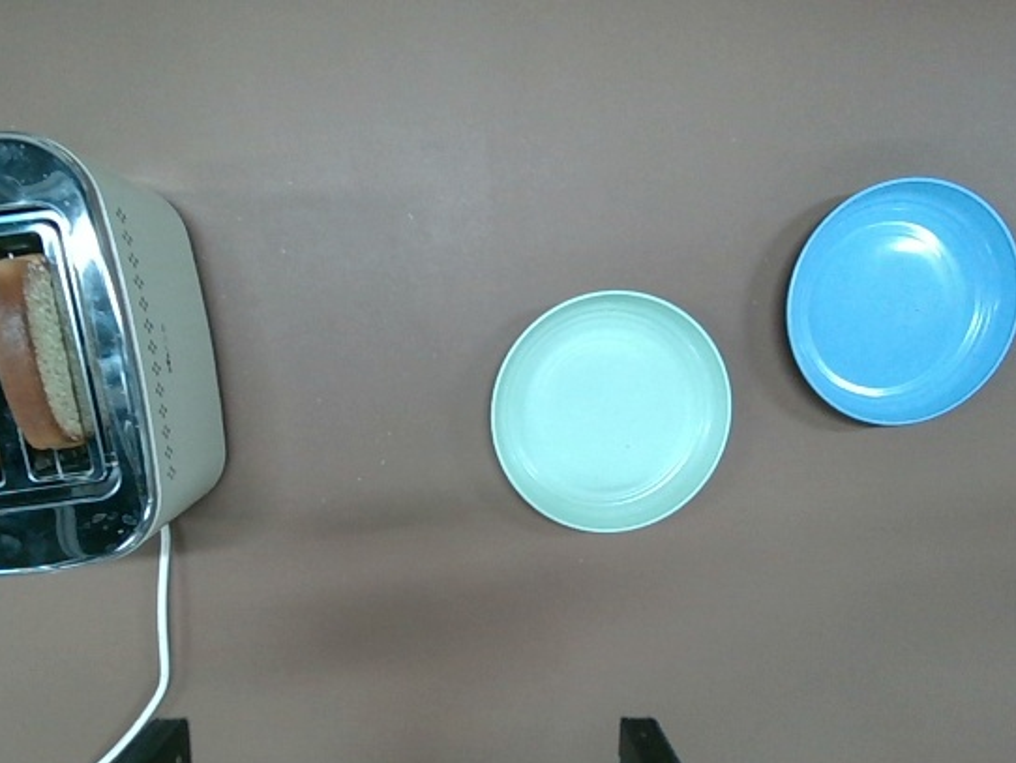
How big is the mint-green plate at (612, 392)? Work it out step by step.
True size ≈ 20.0 cm
Endpoints: (611, 291), (611, 531)
Size in the image = 531 - 291 = 240 px
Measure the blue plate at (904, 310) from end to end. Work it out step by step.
True size ≈ 20.0 cm
Endpoints: (815, 390), (994, 211)
Size in the image = √((994 - 815)² + (390 - 211)²) = 253 px
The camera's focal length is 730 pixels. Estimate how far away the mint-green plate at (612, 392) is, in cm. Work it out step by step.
Depth = focal length · true size / size in the image = 730 · 20.0 / 240 = 60.8 cm
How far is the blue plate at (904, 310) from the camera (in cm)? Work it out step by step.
Depth = focal length · true size / size in the image = 730 · 20.0 / 253 = 57.7 cm
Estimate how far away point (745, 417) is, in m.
0.62
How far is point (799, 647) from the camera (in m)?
0.67
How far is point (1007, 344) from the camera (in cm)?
60.3
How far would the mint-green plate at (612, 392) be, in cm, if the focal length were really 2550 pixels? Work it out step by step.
Depth = focal length · true size / size in the image = 2550 · 20.0 / 240 = 212.5 cm
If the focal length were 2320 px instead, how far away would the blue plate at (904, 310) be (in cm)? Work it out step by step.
Depth = focal length · true size / size in the image = 2320 · 20.0 / 253 = 183.4 cm
